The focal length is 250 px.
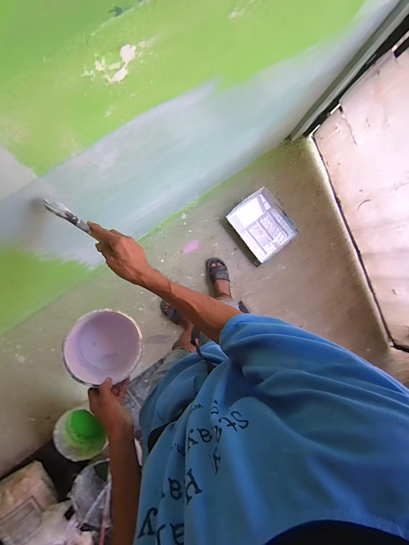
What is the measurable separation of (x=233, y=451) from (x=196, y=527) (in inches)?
2.34

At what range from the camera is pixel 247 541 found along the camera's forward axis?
167 mm

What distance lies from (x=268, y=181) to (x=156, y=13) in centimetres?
127.5

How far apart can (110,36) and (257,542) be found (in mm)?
492

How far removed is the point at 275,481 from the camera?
0.619 ft

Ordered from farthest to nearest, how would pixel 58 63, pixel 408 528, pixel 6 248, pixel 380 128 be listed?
pixel 380 128, pixel 6 248, pixel 58 63, pixel 408 528

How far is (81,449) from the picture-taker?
124.7 centimetres

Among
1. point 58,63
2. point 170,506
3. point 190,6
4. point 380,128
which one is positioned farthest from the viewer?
point 380,128

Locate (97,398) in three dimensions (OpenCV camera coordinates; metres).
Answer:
(-0.222, 0.263, 0.517)

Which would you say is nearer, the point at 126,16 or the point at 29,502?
the point at 126,16

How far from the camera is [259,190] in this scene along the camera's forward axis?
4.658 feet

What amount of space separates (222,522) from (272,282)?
1331mm

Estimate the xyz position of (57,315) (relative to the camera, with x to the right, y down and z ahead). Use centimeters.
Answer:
(-78.9, 23.1, 133.0)

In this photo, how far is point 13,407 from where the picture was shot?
4.342 feet

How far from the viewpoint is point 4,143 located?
0.32 meters

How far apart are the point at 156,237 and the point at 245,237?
0.50 metres

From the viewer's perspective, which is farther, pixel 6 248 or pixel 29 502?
pixel 29 502

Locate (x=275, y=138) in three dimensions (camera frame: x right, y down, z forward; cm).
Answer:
(39.6, -74.3, 137.0)

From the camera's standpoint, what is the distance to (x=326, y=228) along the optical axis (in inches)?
59.66

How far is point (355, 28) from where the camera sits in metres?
0.80

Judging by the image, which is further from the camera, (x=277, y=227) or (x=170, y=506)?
(x=277, y=227)

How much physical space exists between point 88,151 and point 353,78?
1.22 metres

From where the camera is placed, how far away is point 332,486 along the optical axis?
0.17m
